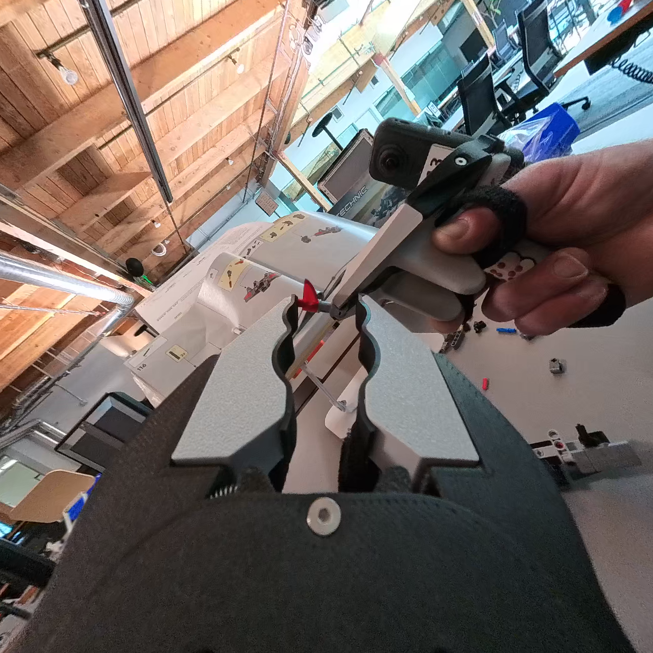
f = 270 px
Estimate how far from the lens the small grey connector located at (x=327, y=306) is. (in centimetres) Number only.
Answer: 14.5
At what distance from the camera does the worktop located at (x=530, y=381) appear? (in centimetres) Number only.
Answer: 28.4
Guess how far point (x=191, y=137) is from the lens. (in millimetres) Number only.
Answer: 4269
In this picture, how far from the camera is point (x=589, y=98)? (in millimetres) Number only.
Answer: 2459
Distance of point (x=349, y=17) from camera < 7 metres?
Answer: yes
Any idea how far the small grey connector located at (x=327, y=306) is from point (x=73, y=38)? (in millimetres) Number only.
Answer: 3786
